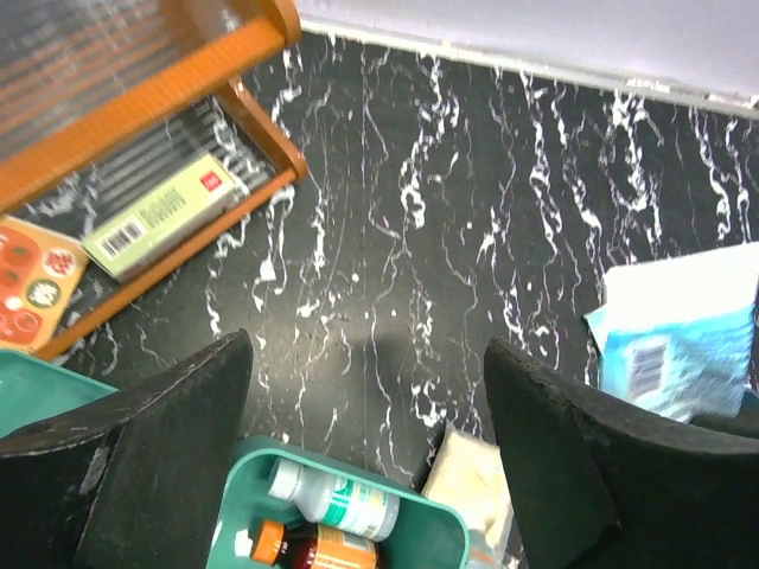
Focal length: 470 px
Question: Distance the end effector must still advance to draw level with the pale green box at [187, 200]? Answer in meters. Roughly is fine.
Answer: 0.19m

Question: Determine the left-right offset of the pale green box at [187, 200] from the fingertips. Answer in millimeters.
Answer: left by 135mm

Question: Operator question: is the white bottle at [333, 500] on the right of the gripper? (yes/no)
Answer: no

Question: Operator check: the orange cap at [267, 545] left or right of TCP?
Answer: left

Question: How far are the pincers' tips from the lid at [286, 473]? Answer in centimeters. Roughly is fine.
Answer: 24cm

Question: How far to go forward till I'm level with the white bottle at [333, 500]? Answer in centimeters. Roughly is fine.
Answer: 2cm

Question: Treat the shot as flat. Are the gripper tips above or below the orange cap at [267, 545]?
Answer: above

